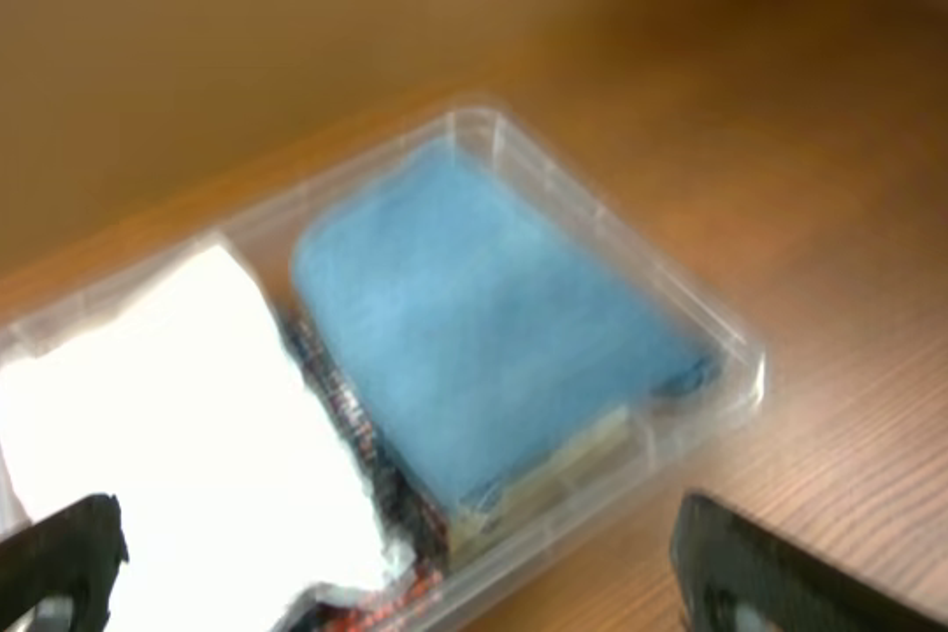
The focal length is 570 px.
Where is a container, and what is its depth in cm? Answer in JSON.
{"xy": [675, 423], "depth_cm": 41.7}
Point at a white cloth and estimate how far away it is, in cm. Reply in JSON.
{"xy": [164, 415], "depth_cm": 32.8}
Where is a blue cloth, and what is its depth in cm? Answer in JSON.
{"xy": [495, 341], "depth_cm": 32.6}
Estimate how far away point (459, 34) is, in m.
0.62
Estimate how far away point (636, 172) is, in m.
0.56
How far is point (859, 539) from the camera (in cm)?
36.4
